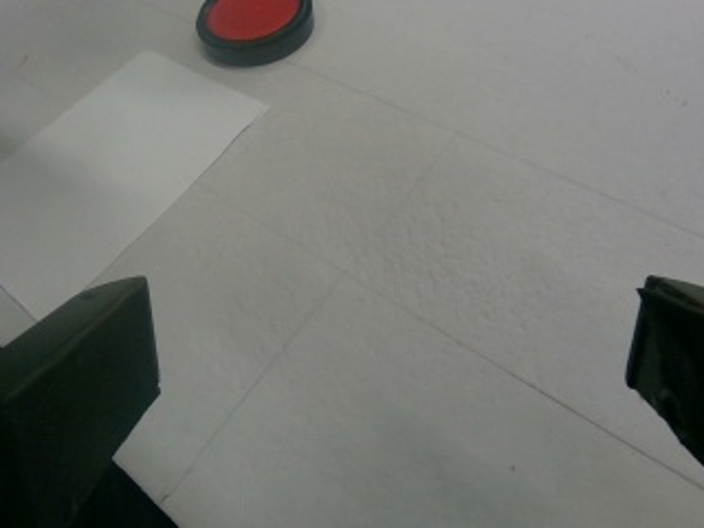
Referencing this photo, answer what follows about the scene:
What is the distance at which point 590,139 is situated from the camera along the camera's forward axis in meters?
0.221

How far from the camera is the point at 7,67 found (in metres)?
0.295

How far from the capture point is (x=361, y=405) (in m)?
0.172

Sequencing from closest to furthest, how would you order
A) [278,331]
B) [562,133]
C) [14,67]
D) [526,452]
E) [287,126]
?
[526,452] → [278,331] → [562,133] → [287,126] → [14,67]

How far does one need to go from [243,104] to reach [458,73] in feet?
0.379

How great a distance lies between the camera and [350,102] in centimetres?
24.9

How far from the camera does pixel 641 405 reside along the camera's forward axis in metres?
0.162

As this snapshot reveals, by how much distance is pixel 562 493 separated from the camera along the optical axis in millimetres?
152

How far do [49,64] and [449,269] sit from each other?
27.7cm

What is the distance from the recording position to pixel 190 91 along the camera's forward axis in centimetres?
26.5

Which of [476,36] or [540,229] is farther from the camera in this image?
[476,36]

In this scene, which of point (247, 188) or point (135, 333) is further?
point (247, 188)

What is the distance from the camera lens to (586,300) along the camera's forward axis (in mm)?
183

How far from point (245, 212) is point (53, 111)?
0.146 meters

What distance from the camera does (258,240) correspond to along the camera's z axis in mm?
212

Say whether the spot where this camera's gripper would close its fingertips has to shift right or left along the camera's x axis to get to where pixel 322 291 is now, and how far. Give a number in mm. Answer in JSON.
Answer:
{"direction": "left", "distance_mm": 20}

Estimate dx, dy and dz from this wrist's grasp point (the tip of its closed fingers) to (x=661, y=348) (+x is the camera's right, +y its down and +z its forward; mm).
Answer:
(46, 8, -29)

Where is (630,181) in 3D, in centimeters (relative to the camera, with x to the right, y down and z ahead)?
(12.0, -3.6, 20.7)

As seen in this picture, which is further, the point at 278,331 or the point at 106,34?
the point at 106,34

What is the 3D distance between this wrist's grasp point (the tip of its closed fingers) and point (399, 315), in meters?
0.077

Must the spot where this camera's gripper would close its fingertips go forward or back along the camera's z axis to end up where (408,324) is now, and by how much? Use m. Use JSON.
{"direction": "forward", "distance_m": 0.073}

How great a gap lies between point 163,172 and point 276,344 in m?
0.112

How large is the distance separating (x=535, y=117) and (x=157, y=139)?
0.629 ft

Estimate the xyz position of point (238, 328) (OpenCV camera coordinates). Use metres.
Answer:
(-0.046, 0.026, 0.192)

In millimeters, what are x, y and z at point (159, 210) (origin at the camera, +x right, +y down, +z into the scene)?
(-92, -26, 226)

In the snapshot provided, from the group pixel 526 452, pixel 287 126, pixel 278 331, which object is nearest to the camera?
pixel 526 452

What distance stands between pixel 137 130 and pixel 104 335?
0.223 metres
